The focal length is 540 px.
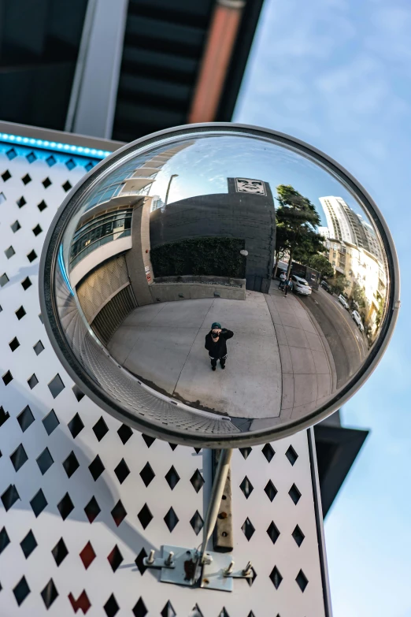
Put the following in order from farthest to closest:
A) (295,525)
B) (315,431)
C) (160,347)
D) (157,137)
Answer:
(315,431) > (295,525) > (157,137) > (160,347)

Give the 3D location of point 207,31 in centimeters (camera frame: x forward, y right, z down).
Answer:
(888, 3, -452)

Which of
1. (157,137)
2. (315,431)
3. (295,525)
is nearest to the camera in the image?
(157,137)

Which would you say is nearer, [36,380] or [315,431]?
[36,380]

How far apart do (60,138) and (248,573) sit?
3403mm

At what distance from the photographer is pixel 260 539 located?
3031 mm

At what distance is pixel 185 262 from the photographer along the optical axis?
200 cm

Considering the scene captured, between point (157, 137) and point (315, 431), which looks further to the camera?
point (315, 431)

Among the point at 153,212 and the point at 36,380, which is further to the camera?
the point at 36,380

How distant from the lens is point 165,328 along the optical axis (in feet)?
6.56

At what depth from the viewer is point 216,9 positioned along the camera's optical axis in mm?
8625

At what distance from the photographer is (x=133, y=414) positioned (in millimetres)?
2221

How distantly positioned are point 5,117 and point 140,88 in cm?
275

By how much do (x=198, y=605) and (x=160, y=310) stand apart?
1.69 m

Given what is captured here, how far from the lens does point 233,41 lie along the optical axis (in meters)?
8.64

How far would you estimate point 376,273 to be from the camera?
7.39 ft

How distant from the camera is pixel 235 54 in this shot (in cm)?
870

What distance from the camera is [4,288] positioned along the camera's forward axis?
367 centimetres

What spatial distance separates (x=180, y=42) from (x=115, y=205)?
309 inches

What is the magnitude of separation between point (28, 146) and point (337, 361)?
127 inches

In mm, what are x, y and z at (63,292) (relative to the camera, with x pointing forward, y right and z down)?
(2293, -601, -67)

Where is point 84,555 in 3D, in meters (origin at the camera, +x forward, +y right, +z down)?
(2.83, -0.63, 1.29)

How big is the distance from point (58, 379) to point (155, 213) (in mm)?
1702
